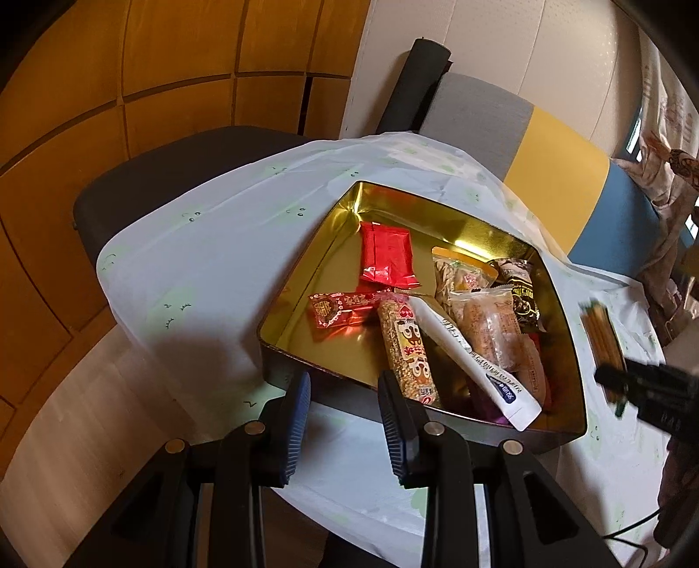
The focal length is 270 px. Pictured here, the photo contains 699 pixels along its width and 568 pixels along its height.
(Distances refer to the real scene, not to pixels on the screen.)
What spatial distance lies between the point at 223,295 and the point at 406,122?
1111 mm

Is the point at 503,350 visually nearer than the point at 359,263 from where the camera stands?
Yes

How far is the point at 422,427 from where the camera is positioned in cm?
7.6

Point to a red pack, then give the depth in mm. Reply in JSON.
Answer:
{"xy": [387, 258], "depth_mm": 279}

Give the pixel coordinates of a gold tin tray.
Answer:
(341, 218)

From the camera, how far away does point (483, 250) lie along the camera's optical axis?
13.54 inches

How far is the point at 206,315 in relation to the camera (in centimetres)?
21.5

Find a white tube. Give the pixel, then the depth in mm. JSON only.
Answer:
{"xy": [475, 362], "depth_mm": 178}

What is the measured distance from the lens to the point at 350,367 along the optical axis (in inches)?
8.32

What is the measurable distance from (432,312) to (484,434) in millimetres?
112

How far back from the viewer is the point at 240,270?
0.257 metres

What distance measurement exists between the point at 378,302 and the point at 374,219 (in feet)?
0.568

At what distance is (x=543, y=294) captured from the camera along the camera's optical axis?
269 mm

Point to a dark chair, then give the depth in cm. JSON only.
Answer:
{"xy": [153, 174], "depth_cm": 38.1}

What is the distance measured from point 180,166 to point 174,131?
0.298 metres

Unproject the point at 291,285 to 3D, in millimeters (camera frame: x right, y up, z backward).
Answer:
(-39, 14, -201)

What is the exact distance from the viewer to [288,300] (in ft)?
0.673

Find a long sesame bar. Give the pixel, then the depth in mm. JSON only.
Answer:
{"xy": [403, 349], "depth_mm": 190}

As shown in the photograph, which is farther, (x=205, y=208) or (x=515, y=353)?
(x=205, y=208)

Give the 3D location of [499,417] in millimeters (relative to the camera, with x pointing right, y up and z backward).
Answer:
(108, -78, -152)

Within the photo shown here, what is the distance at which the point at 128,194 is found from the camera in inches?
13.02

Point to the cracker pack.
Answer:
(601, 336)

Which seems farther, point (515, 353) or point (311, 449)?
point (515, 353)
